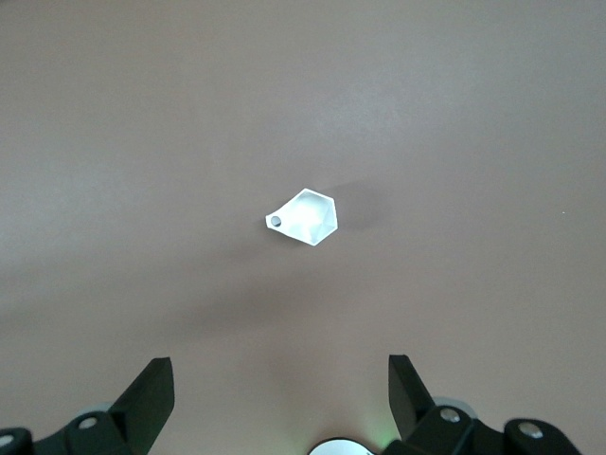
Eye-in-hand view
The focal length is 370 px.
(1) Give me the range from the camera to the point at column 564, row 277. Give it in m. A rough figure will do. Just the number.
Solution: 0.64
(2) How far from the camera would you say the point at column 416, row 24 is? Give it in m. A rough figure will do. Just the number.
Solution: 0.59
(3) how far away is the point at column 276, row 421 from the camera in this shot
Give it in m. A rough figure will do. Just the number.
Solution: 0.73
